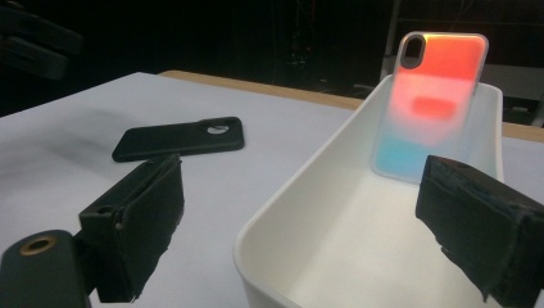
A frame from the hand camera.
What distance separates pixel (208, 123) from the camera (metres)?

0.396

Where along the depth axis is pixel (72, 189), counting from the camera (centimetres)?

30.2

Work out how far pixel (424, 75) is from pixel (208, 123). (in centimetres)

27.1

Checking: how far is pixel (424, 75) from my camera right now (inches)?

10.6

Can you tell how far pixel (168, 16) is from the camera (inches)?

55.1

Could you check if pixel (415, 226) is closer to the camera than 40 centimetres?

Yes.

